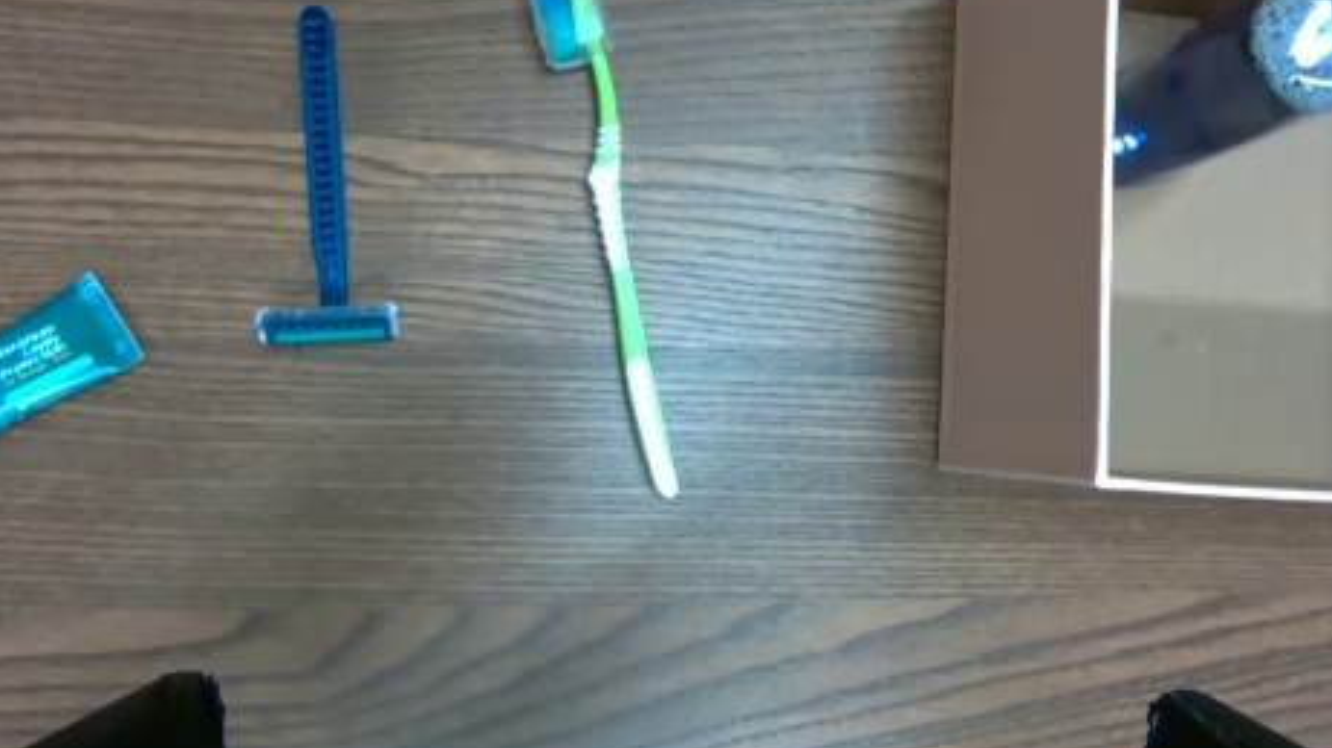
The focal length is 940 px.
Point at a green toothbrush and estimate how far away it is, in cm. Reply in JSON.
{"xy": [564, 1], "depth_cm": 32.1}
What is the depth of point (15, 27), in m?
0.306
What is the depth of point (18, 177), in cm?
30.4
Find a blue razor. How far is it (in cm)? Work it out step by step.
Location: (333, 324)
Endpoints: (327, 12), (327, 342)
Apparent size = 342 - 12 = 330 px
True size ≈ 11.1 cm
Distance = focal length * true size / apparent size = 940 * 11.1 / 330 = 31.6 cm
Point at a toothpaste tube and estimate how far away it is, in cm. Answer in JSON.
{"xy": [65, 348], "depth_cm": 29.4}
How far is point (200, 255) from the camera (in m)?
0.311
